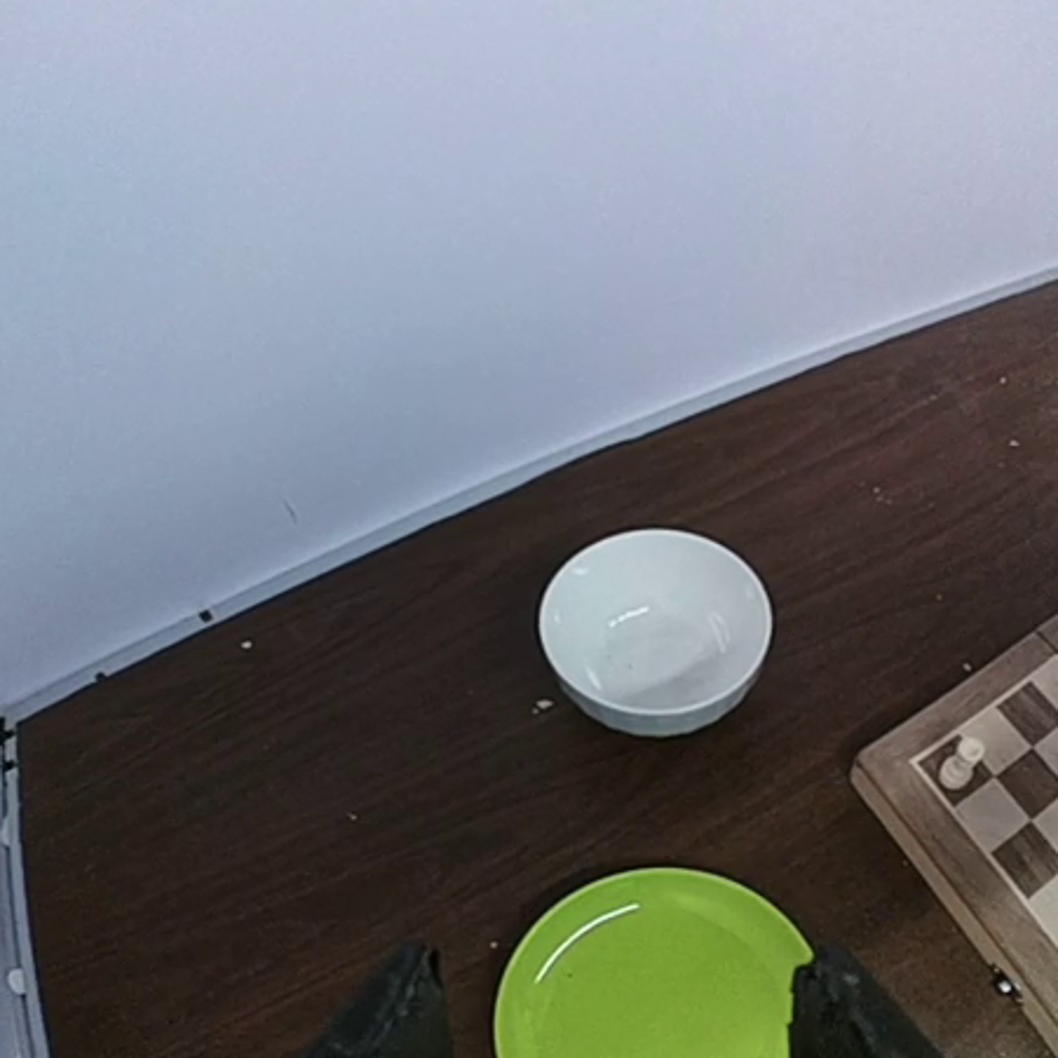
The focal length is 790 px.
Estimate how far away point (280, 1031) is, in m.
0.330
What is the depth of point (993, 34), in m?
0.516
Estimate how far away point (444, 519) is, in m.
0.555
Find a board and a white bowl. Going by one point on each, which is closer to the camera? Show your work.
Board: pixel (1042, 878), depth: about 32.7 cm
White bowl: pixel (655, 620), depth: about 44.8 cm
Depths: 32.7 < 44.8
Answer: board
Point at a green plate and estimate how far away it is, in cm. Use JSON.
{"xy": [646, 993], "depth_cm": 33.1}
